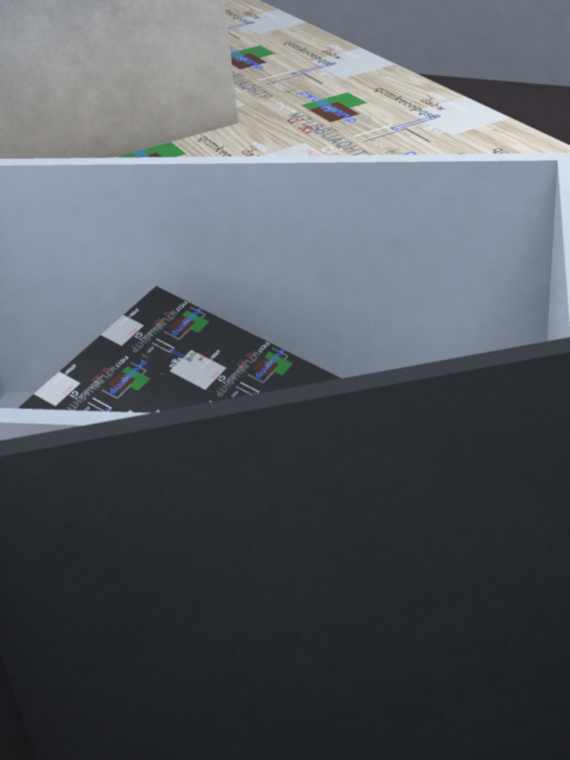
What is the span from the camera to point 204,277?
688 millimetres

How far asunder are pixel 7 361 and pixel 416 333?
277mm

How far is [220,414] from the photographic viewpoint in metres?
0.349

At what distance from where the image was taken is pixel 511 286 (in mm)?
656

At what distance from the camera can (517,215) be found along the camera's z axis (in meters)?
0.629

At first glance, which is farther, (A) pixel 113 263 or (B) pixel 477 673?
(A) pixel 113 263

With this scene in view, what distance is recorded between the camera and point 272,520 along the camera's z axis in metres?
0.376

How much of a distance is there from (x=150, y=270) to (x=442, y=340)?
0.609 ft

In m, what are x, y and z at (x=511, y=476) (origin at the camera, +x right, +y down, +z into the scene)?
(0.078, 0.034, 0.386)

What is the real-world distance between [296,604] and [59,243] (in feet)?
1.197

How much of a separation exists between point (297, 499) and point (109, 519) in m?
0.062

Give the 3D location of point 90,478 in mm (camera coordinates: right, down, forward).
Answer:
(-61, 31, 351)

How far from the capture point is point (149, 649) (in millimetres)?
398

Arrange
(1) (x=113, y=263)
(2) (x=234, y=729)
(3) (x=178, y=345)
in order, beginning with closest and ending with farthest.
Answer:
(2) (x=234, y=729), (3) (x=178, y=345), (1) (x=113, y=263)

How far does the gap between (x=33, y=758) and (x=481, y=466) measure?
0.197 meters

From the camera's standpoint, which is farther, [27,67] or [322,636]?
[27,67]

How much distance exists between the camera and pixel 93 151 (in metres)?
1.088

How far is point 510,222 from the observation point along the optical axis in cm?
63.2

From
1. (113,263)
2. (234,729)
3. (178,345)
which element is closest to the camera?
(234,729)

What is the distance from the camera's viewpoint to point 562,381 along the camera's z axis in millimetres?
367

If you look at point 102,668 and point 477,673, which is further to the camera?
point 477,673

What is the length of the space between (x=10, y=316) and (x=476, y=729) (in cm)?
41.8

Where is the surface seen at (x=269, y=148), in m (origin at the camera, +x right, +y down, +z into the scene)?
(-0.015, -0.226, 1.089)
